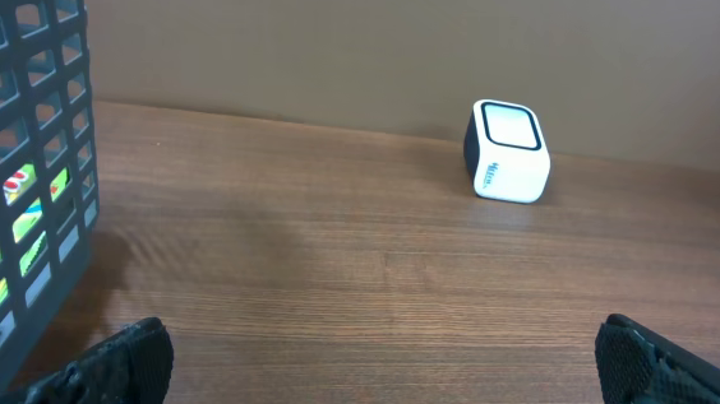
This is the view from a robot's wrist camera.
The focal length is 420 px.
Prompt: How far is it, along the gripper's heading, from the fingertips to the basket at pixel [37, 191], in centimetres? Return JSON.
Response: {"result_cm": 13.4}

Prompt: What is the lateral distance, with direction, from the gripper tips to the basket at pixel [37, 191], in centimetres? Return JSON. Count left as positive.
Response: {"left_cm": 19.4}

